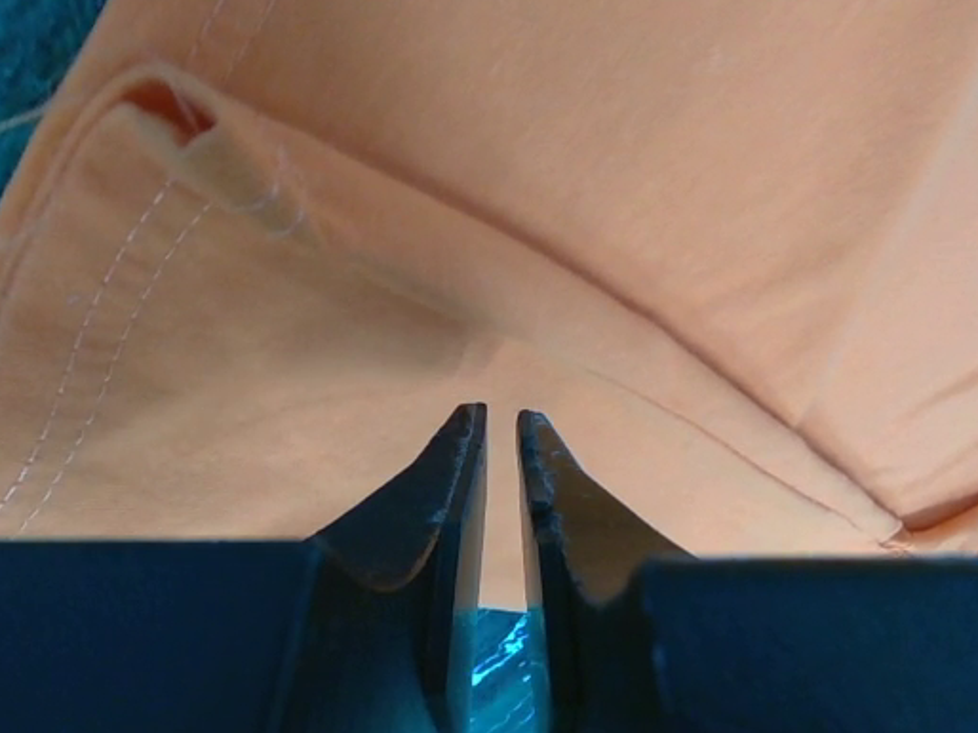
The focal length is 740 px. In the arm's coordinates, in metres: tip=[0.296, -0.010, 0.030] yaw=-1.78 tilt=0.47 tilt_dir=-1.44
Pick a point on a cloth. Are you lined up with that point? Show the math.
Cloth: at (712, 168)
Going straight down, the gripper lands at: (474, 381)
Error right in the picture ~ 0.057 m
Error up in the picture ~ 0.037 m
Picture right, in the arm's axes = (cos(yaw), sin(yaw)) = (cos(-1.78), sin(-1.78)) = (-0.208, -0.978)
Picture up, in the arm's axes = (-sin(yaw), cos(yaw)) = (0.978, -0.208)
Move = error right * picture right + error up * picture up = 0.057 * (-0.208, -0.978) + 0.037 * (0.978, -0.208) = (0.024, -0.063) m
Goal = tip + move = (0.296, -0.010) + (0.024, -0.063) = (0.320, -0.073) m
Length of the move = sqrt(0.024**2 + (-0.063)**2) = 0.067 m
Lined up (within 0.02 m)? 0.067 >= 0.02, so no
